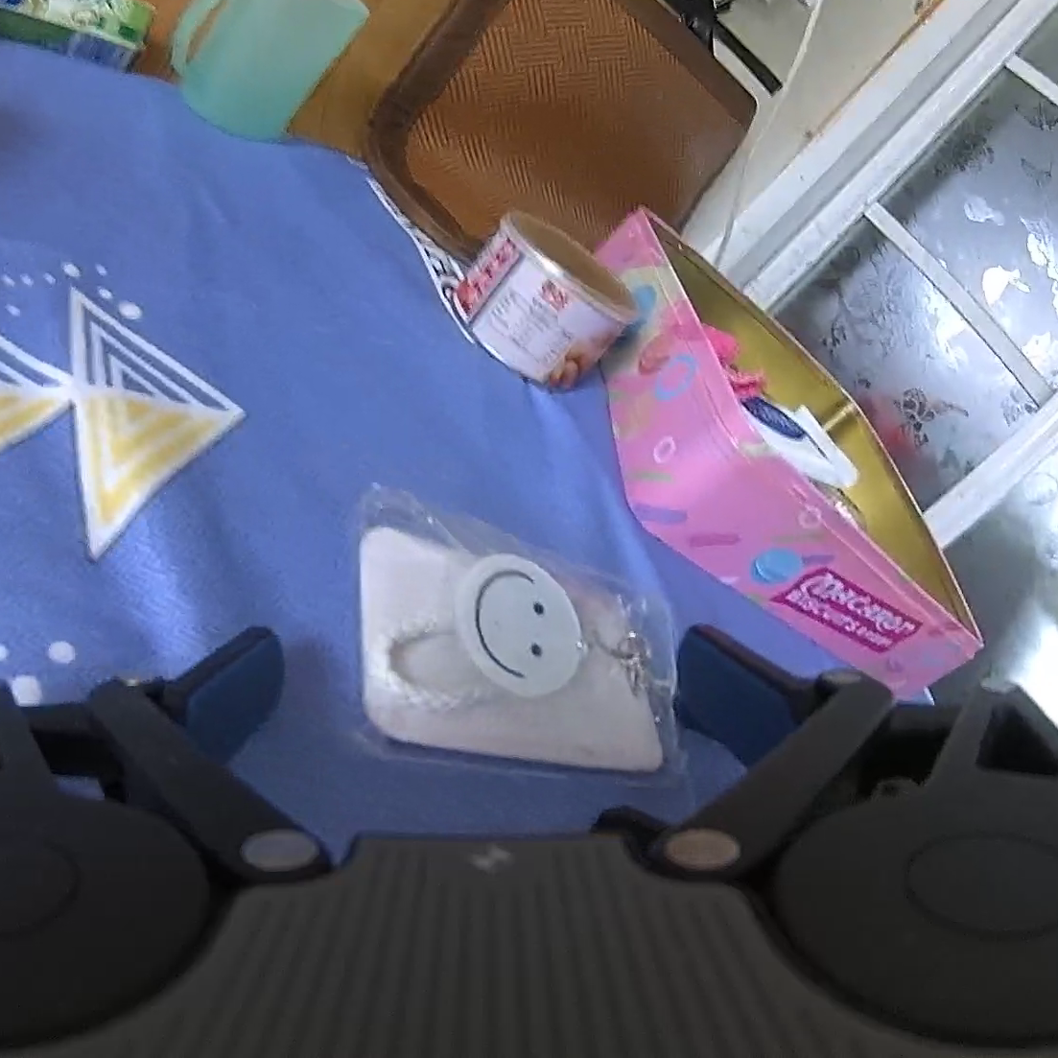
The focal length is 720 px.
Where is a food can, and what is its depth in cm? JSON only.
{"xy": [539, 302], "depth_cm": 31.7}
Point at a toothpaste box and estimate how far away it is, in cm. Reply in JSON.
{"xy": [86, 11], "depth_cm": 28.4}
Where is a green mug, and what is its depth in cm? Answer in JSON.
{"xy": [283, 25], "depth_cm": 31.3}
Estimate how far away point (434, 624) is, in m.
0.191
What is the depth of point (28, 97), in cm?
23.7
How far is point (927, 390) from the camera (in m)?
0.623
